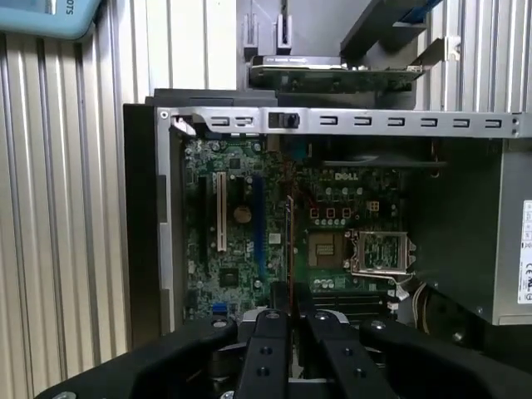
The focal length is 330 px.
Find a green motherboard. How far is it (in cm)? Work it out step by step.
Position in the image: (241, 183)
Opposite edges: (186, 229), (402, 229)
Apparent size = 402 - 186 = 216 px
Real size ≈ 24.7 cm
Distance = focal length · real size / apparent size = 330 · 24.7 / 216 = 37.7 cm
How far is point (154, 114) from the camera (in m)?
0.205
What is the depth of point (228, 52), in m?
0.366
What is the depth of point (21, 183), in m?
0.368
